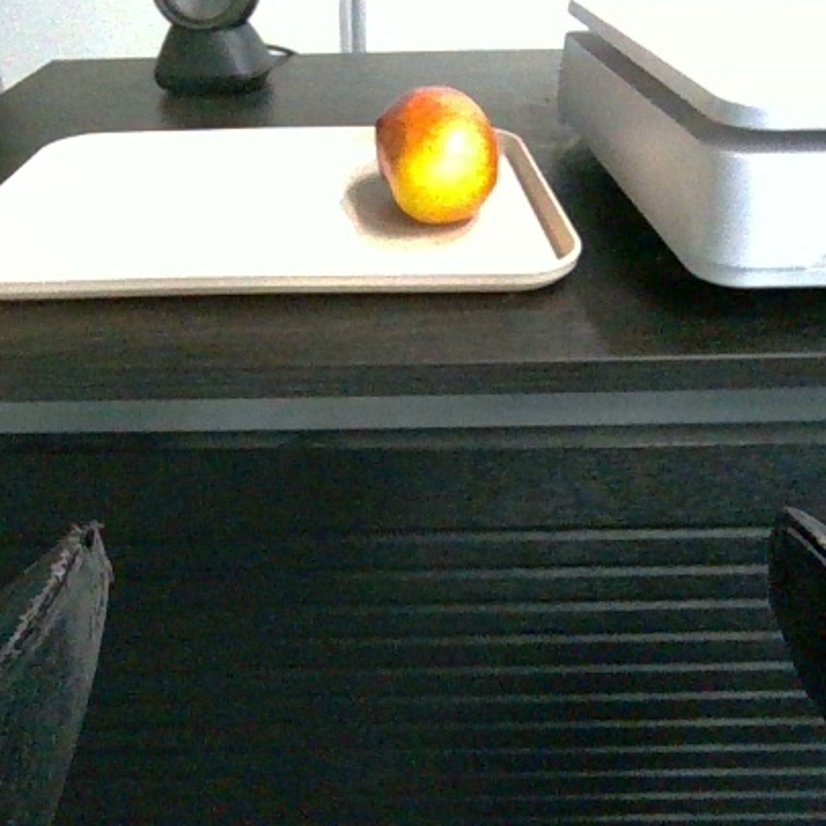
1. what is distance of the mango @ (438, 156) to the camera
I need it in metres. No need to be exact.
Approximately 0.41 m.
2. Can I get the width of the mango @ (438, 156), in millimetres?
Approximately 64 mm.
